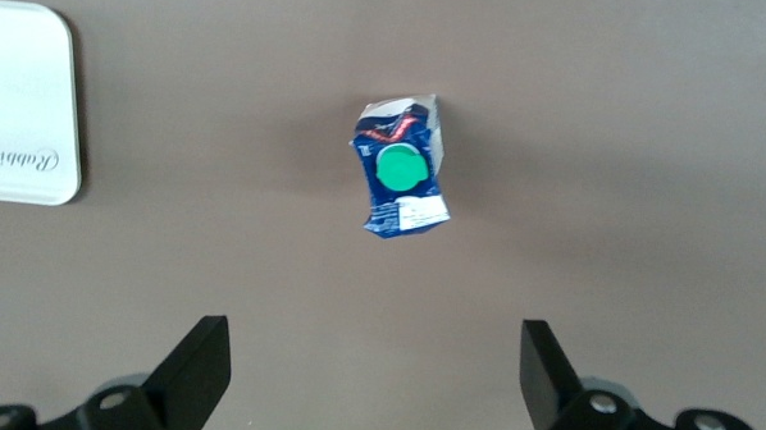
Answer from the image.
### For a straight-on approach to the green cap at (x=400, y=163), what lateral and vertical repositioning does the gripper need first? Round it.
Right by 0 centimetres / up by 3 centimetres.

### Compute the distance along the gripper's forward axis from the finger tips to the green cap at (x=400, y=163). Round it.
19 centimetres.

